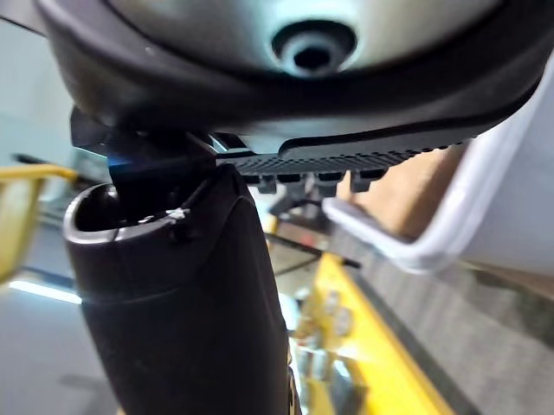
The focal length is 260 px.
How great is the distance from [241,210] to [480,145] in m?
0.247

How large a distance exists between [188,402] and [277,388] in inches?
1.22

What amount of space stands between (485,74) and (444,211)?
0.234 meters

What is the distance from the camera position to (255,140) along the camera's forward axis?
65 millimetres

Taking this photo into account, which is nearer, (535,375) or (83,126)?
(83,126)

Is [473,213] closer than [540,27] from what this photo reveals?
No

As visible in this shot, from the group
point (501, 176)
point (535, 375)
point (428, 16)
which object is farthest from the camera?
point (535, 375)

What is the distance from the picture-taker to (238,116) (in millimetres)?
53

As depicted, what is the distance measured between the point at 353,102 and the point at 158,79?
0.120 ft

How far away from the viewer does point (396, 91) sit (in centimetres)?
5.0

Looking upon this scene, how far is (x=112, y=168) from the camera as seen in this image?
56 mm

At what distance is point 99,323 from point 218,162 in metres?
0.053

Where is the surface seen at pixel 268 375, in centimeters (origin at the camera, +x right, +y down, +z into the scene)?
(-0.4, 4.8, 7.7)

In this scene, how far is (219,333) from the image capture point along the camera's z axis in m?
0.061

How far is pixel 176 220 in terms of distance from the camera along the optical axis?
0.052 meters

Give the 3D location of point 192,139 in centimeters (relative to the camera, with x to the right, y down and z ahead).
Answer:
(-2.1, -1.7, 6.2)

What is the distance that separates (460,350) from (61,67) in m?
0.946

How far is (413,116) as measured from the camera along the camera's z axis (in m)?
0.055

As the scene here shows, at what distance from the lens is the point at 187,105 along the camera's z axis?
0.051 m

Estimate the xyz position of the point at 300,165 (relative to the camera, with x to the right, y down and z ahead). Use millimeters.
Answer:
(6, -16, 90)

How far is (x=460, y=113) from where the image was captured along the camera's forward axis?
0.055 m

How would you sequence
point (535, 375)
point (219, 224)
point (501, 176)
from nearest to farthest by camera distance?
1. point (219, 224)
2. point (501, 176)
3. point (535, 375)

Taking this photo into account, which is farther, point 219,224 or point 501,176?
point 501,176
